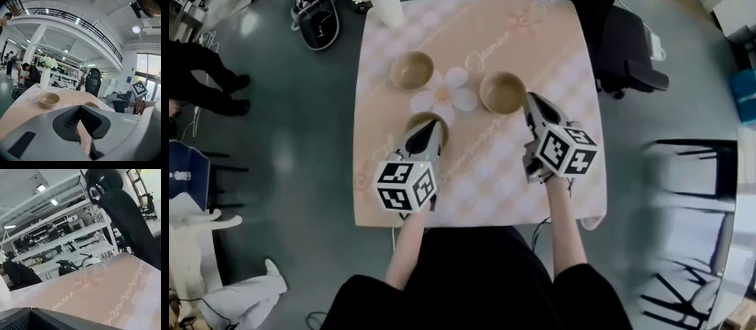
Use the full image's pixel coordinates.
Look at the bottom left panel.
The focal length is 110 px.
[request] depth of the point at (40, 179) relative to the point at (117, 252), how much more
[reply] 1.08 meters
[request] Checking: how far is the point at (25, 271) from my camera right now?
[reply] 1.40 meters
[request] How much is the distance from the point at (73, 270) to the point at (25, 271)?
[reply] 0.67 meters
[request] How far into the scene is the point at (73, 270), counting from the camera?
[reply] 1.58 meters
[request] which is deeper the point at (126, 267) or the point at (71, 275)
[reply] The point at (71, 275)
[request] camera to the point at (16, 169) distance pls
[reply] 1.88 meters
